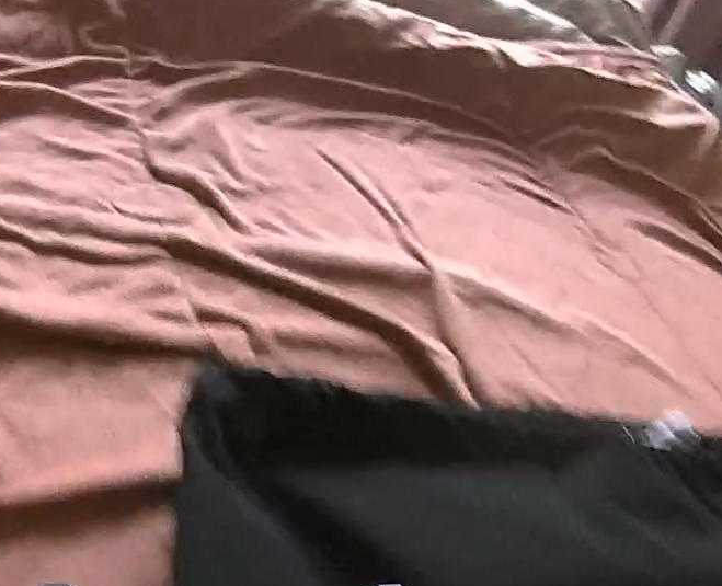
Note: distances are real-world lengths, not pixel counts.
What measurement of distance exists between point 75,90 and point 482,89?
412 mm

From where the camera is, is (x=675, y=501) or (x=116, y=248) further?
(x=116, y=248)

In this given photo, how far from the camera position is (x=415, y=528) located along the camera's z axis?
215mm

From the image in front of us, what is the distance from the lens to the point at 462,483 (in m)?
0.239

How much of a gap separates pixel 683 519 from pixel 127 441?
0.785 ft

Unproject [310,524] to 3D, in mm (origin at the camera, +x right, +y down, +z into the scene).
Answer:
(-15, 75, 211)

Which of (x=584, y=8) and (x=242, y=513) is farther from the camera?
(x=584, y=8)

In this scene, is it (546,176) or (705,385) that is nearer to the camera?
(705,385)

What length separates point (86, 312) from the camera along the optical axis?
29.0cm

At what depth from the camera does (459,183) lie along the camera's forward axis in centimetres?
55.7

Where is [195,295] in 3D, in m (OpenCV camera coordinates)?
(-0.083, 0.000, 0.334)

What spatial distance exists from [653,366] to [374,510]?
1.005 feet

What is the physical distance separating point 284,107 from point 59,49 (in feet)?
0.653

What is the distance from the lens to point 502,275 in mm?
455

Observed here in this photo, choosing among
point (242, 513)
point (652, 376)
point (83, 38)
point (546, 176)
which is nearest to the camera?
point (242, 513)

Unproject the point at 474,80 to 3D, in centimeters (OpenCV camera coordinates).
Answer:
(12.7, -22.8, 69.0)

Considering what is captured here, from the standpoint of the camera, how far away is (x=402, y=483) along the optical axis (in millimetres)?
233

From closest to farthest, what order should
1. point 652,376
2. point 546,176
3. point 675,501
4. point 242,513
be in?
point 242,513, point 675,501, point 652,376, point 546,176

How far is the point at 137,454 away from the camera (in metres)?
0.243

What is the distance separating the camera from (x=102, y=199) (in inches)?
14.88

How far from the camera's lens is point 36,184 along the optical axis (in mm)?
372

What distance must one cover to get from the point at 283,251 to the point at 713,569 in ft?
0.909

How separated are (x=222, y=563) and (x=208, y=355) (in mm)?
125
